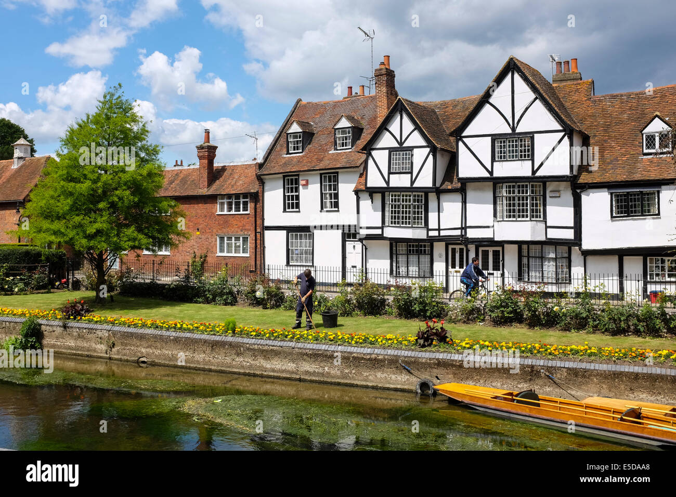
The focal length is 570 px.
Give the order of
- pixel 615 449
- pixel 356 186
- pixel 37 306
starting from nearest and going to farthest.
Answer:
pixel 615 449 < pixel 37 306 < pixel 356 186

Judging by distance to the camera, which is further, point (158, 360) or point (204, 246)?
point (204, 246)

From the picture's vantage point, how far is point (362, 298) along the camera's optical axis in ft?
68.1

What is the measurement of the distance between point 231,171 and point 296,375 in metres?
23.7

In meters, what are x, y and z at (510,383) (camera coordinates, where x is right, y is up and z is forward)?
(4.28, -3.34, 14.11)

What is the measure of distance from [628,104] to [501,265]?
31.4 feet

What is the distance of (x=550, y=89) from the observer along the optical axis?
28078mm

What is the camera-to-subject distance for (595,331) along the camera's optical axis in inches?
661

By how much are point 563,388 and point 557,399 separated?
2.45ft

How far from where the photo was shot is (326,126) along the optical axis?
113ft

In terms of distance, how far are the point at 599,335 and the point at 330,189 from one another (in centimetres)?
1844

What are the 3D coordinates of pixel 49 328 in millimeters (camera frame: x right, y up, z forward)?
(-10552, -2921, 20859)

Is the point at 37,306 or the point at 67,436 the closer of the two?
the point at 67,436

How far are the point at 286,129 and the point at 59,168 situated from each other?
50.4ft

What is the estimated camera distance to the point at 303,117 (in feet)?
118

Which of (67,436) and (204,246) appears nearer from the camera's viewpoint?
(67,436)

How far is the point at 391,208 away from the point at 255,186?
966 cm

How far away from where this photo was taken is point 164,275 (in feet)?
97.2

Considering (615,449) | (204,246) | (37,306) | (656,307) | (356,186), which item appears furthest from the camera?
(204,246)

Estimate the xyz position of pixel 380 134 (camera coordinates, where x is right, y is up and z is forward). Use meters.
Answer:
(2.22, 5.90, 29.45)

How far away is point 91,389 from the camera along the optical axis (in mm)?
16078

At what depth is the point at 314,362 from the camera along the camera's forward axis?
16219mm

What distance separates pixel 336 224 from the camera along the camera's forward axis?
105 feet
